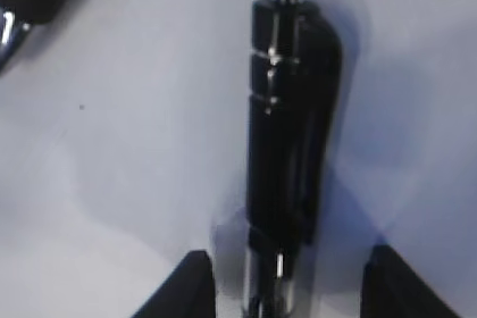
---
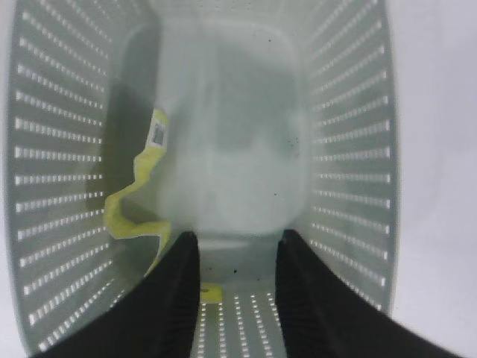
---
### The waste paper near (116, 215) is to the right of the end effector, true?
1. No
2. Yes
1

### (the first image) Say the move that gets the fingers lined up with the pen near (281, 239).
0.001 metres left / 0.013 metres up

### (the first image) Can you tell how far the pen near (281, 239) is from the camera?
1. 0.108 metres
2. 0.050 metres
1

